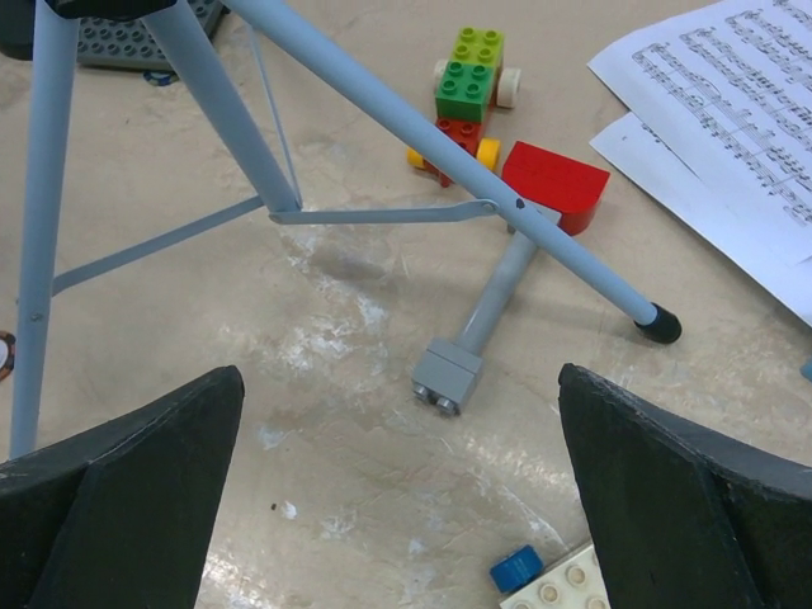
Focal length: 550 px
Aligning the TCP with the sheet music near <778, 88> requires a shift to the right.
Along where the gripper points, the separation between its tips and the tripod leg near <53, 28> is 11.2cm.
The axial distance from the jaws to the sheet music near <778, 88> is 28.1cm.
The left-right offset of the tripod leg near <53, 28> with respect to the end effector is 11.5cm to the left.
